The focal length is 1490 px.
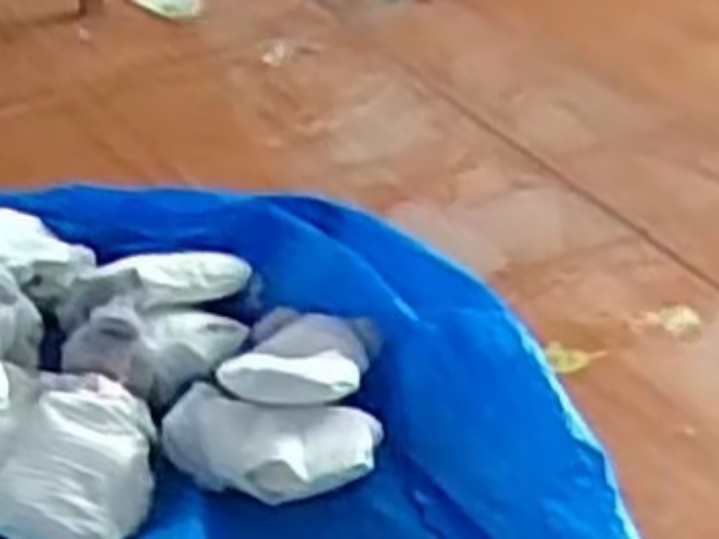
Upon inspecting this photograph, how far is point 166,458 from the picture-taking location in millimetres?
1207

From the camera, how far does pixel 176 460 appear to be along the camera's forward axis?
1205 millimetres

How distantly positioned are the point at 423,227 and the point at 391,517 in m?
0.478

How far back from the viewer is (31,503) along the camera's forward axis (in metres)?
1.155

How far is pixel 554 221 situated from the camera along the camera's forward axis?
1576 millimetres

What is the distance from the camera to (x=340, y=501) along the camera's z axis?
119.4cm

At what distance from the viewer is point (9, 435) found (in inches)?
46.37

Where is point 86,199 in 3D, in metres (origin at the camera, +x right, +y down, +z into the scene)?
(-0.259, -0.067, 1.418)

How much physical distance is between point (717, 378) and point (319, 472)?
0.395 meters

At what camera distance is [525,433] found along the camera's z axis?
118.6 cm

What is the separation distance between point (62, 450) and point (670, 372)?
541 mm

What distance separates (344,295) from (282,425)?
166mm

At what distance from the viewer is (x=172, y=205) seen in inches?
55.63

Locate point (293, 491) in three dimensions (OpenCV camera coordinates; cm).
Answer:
(-5.4, 17.9, 119.2)

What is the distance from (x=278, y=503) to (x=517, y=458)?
196 mm

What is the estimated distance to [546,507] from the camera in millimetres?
1130

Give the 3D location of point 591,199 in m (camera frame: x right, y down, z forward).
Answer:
(0.248, -0.074, 1.627)

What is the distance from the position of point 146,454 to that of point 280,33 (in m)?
0.789
